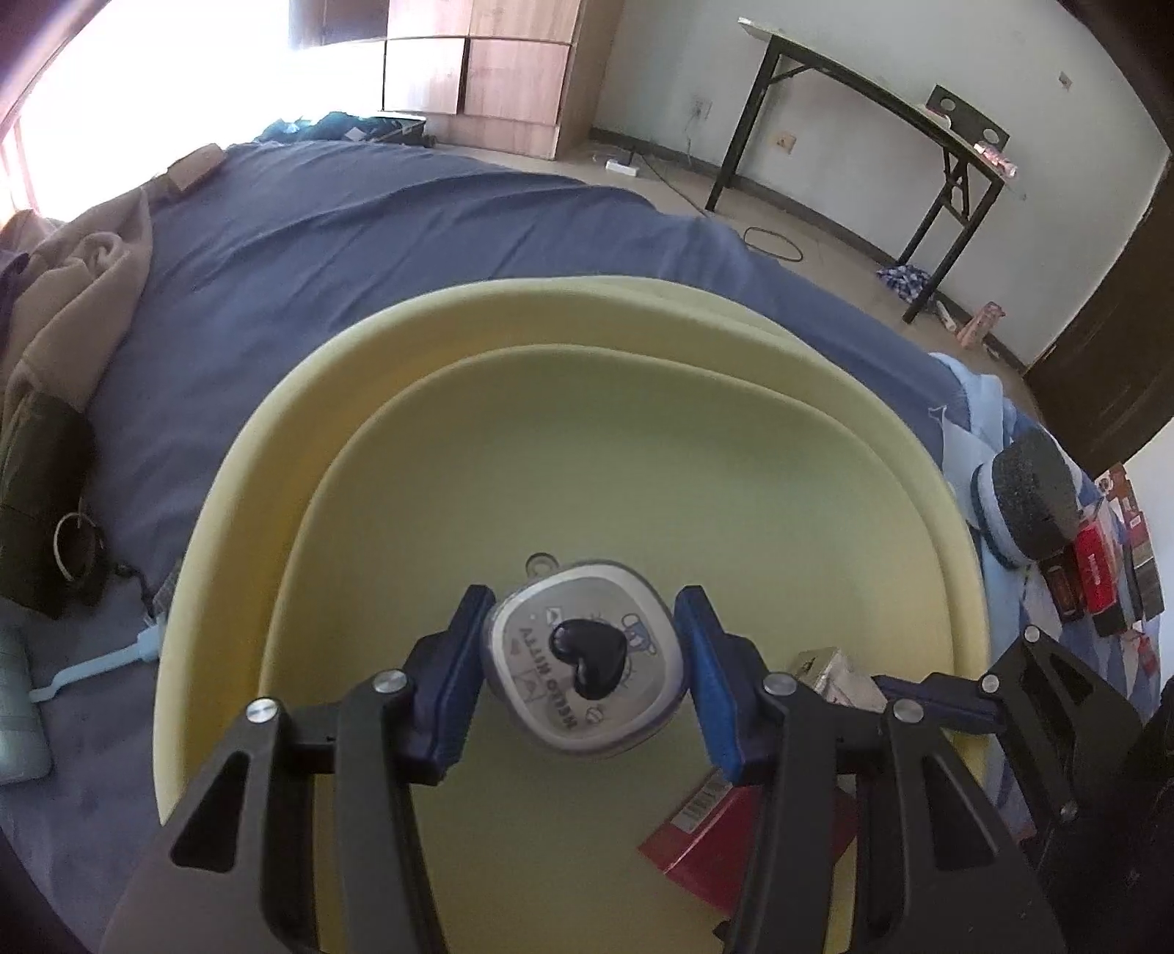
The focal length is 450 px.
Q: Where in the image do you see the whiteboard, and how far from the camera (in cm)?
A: not in this picture
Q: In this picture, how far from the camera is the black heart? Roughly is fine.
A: about 8 cm
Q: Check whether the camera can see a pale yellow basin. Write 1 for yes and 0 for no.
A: 1
